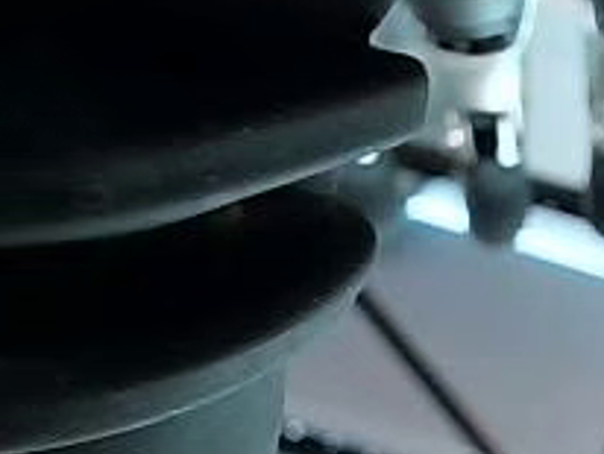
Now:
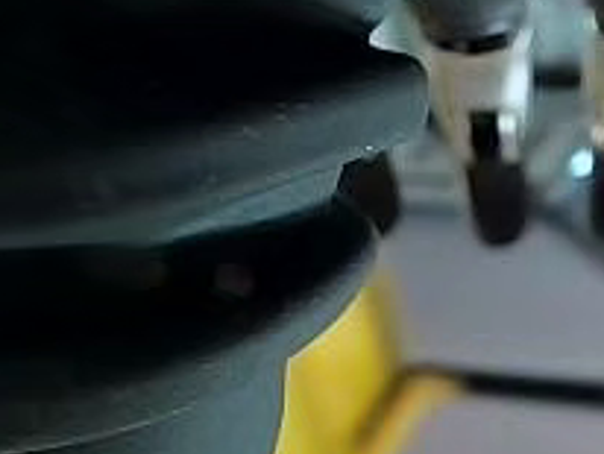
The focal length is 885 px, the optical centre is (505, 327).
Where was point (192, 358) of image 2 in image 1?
on the gripper
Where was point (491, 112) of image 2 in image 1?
on the gripper
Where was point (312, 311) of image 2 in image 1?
on the gripper
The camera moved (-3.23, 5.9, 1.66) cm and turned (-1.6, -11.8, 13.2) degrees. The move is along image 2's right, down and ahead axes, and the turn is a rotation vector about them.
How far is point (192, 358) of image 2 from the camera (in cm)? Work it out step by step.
In image 1: it moves with the camera, so can't triangulate
Estimated depth ≈ 5.7 cm
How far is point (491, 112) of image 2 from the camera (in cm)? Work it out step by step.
In image 1: it moves with the camera, so can't triangulate
Estimated depth ≈ 15.9 cm
